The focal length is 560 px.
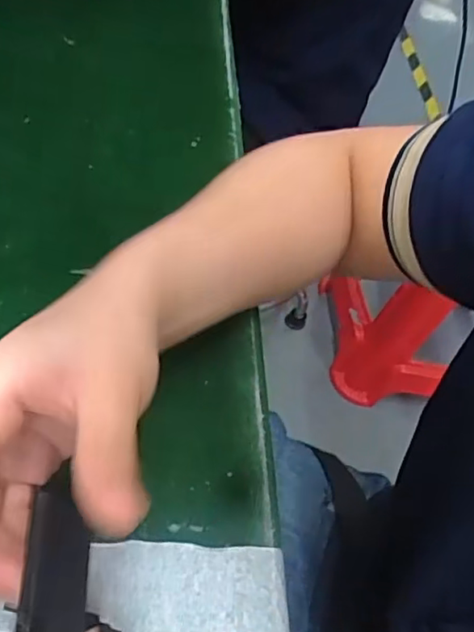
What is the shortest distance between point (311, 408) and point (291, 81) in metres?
0.673

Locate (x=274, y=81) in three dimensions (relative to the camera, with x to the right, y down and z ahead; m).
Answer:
(0.039, -0.303, 0.808)

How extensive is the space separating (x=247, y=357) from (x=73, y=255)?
0.126m

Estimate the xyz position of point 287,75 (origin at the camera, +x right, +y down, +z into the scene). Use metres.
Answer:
(0.056, -0.308, 0.808)

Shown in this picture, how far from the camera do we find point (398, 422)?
1.255 meters

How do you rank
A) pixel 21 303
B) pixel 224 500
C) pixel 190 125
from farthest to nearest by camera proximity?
pixel 190 125 > pixel 21 303 > pixel 224 500

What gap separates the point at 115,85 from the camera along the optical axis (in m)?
0.436

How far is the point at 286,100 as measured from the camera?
0.839 meters

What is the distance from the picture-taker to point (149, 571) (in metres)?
0.238

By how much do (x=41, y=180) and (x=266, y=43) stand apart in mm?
471

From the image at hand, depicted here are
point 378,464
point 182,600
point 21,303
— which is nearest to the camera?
point 182,600

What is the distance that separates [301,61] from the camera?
798mm

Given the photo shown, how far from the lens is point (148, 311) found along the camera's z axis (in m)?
0.215

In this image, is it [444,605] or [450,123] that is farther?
[450,123]

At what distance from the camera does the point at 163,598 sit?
0.763ft

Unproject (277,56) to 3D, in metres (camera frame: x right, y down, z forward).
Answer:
(0.040, -0.319, 0.774)

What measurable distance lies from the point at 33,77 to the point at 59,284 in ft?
0.659

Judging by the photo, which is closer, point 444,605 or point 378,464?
point 444,605

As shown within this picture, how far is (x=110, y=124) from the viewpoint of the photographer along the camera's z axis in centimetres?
41.5

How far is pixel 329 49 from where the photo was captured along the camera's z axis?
2.624 ft

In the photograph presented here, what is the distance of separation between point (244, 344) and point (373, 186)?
0.367ft

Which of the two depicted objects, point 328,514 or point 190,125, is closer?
point 190,125

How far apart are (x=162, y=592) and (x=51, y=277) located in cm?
19.1
